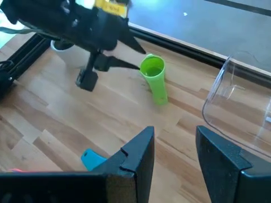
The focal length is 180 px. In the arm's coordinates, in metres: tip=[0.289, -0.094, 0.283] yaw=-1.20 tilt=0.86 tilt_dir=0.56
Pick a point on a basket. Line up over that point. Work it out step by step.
Basket: pixel (269, 121)
Where the gripper would land: (196, 177)
Offset right in the picture ≈ 0.163 m
Offset up in the picture ≈ 0.109 m
Picture right, in the arm's axes = (cos(yaw), sin(yaw)) = (cos(-1.20), sin(-1.20)) = (0.362, -0.932)
Picture up, in the arm's axes = (-sin(yaw), cos(yaw)) = (0.932, 0.362)
Move = offset right · picture right + offset up · picture up = 0.163 · (0.362, -0.932) + 0.109 · (0.932, 0.362) = (0.161, -0.112) m
New position = tip + move = (0.289, -0.094) + (0.161, -0.112) = (0.450, -0.206) m
Distance to move = √(0.161² + (-0.112)²) = 0.196 m
Lined up to begin with (within 0.02 m)? 0.196 ≥ 0.02, so no
